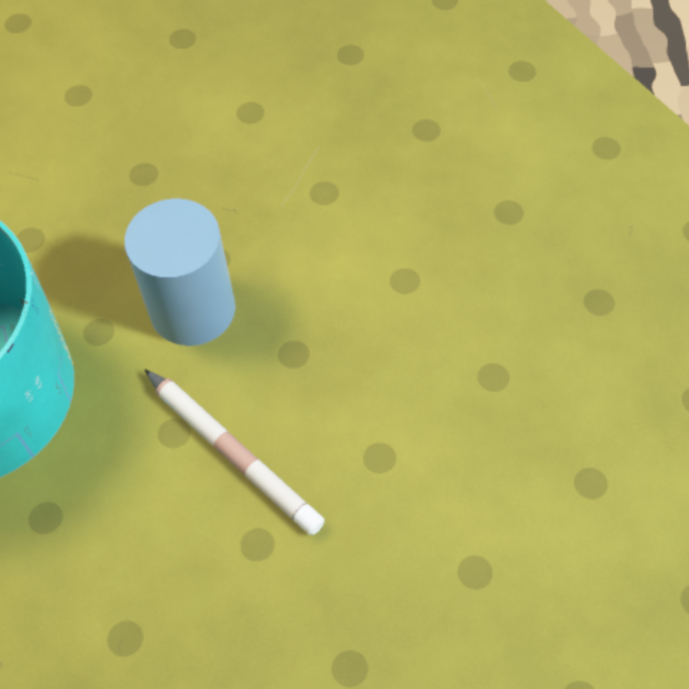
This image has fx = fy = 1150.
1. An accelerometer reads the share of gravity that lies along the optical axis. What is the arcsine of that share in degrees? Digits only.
61
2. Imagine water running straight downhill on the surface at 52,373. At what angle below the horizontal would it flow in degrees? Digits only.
88
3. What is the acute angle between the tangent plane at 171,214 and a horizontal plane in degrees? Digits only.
0
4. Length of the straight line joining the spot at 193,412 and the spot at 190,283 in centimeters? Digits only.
5.3
